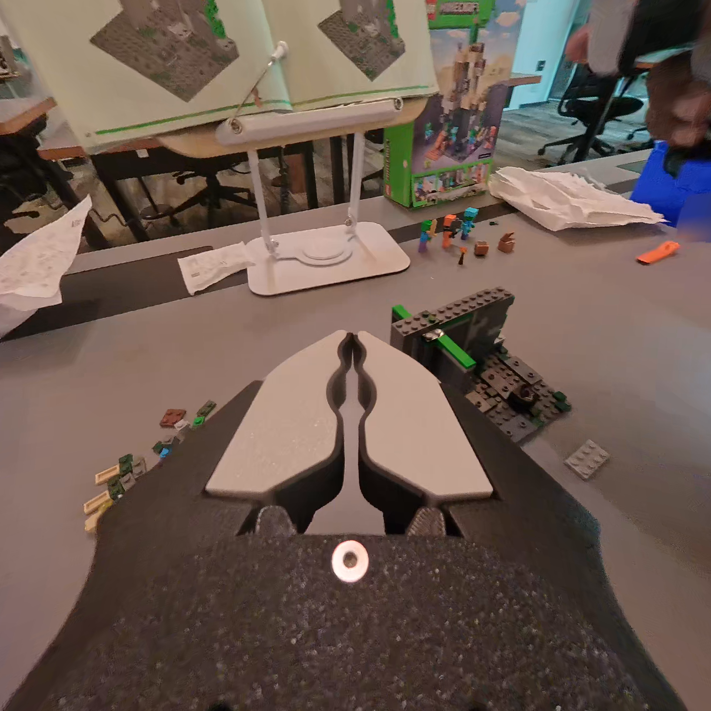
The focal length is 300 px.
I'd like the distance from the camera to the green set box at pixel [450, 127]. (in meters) It's roughly 0.50 m from the lens.
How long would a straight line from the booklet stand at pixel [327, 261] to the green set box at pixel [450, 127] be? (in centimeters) My estimate is 33 cm.
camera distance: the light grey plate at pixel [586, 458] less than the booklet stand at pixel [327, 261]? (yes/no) yes
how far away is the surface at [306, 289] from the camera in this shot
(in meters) Around 0.39 m.
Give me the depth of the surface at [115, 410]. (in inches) The surface at [115, 410] sits about 11 in away.
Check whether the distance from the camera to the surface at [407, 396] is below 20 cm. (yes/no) yes
